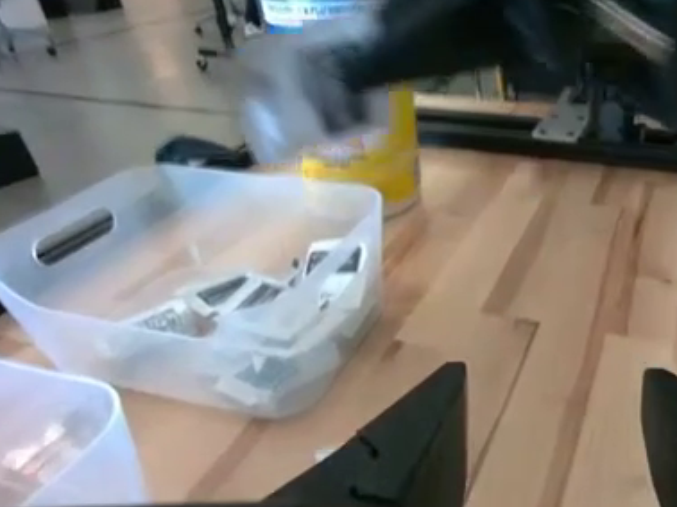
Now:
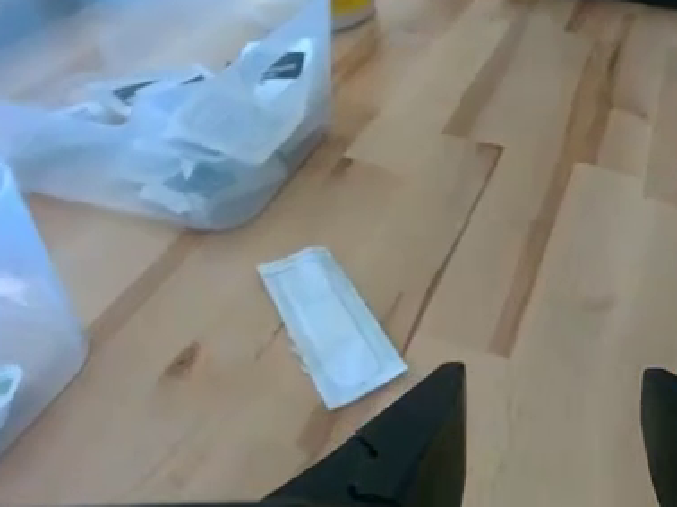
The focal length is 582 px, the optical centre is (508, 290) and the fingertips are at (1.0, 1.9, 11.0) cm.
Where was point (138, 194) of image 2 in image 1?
[213, 388]
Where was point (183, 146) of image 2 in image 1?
[255, 342]
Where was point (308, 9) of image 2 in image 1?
[366, 219]
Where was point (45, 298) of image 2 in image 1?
[130, 497]
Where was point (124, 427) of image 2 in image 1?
out of view
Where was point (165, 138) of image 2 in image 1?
[240, 338]
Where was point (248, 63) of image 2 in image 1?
[313, 265]
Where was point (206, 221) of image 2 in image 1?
[272, 412]
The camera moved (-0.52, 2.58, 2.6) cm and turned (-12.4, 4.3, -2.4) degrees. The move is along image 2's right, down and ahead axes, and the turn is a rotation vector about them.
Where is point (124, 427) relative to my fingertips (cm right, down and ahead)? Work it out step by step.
Same point in image 1: out of view, so can't triangulate
Estimated depth ~ 21.5 cm
Right of the camera ~ -14.4 cm
Down from the camera ~ 5.1 cm
From the fingertips = (right, down, depth) - fingertips = (-14.4, 5.1, 21.5) - (1.0, 1.9, 11.0) = (-15.4, 3.2, 10.5) cm
If I closed now, would that point be between the fingertips? no
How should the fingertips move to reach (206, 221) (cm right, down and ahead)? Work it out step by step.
Same point in image 1: (272, 412)
Lens distortion: small
Without the rotation = (272, 412) rotated by (12.4, -4.3, 2.4) degrees = (222, 275)
Shift in y = 275 - 221 = 54 px
Pixels from centre = 275 - 290 = -15 px
Depth = (focal length * move down - pixels from centre * move ahead) / shift = (582 * 2.58 - (-15) * 2.6) / 54 = (1501.56 - (-39)) / 54 = 1540.56 / 54 = 28.5 cm
Right of the camera = (x - centre x) * depth / focal length = (206 - 508) * 28.5 / 582 = -14.8 cm
Down from the camera = (y - centre y) * depth / focal length = (221 - 290) * 28.5 / 582 = -3.4 cm
From the fingertips = (right, down, depth) - fingertips = (-14.8, -3.4, 28.5) - (1.0, 1.9, 11.0) = (-15.8, -5.3, 17.5) cm
If I closed now, would that point be between the fingertips? no
